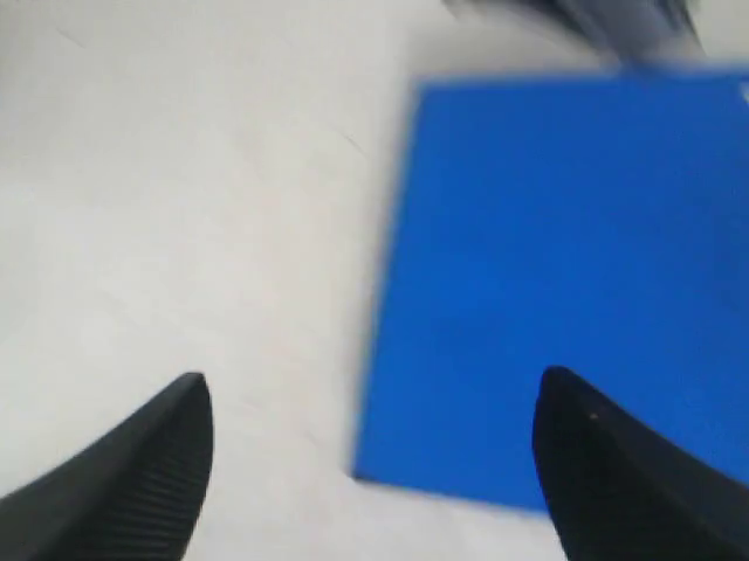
**Question:** On which side, left or right, of the fingers is the binder at (562,258)?
**Answer:** right

**Question:** how far forward along the gripper's axis is the binder at (562,258) relative to the finger tips
**Answer:** approx. 12.3 cm

